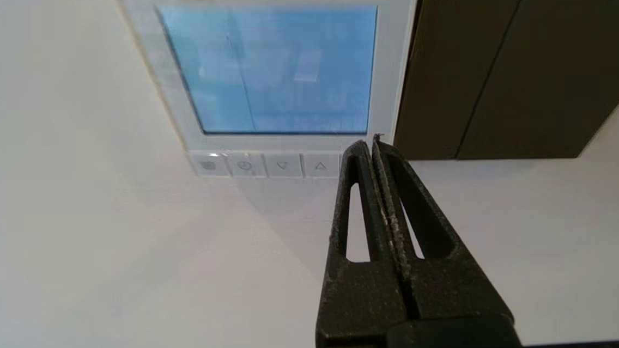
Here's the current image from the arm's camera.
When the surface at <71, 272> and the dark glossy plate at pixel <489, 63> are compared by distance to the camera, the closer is the dark glossy plate at pixel <489, 63>.
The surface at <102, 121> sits 16.9 centimeters from the camera.
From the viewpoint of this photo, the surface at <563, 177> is 17.9 centimeters away.
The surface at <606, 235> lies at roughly 21.9 centimeters from the camera.
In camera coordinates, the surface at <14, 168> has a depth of 20.0 centimeters.
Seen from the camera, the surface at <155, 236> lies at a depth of 24.3 centimeters.
